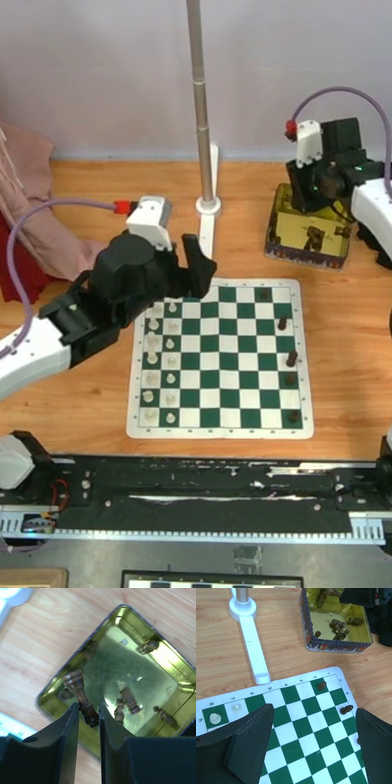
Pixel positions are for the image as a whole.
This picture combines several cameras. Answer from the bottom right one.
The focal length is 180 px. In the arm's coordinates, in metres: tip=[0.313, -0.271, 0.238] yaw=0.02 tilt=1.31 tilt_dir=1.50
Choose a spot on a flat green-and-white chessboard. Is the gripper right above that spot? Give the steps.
Flat green-and-white chessboard: at (302, 752)
Spot straight below the gripper: (275, 741)
Offset right in the image ≈ 0.055 m
Offset up in the image ≈ -0.017 m
Image right, in the arm's axes = (cos(yaw), sin(yaw)) = (cos(0.02), sin(0.02)) = (1.000, 0.020)
Image up, in the arm's axes = (-sin(yaw), cos(yaw)) = (-0.020, 1.000)
Move = offset right × image right + offset up × image up = 0.055 × (1.000, 0.020) + (-0.017) × (-0.020, 1.000) = (0.055, -0.016) m
Target = tip + move = (0.313, -0.271) + (0.055, -0.016) = (0.368, -0.287) m
Length of the move = √(0.055² + (-0.016)²) = 0.057 m
Lined up (within 0.02 m)? 0.057 ≥ 0.02, so no
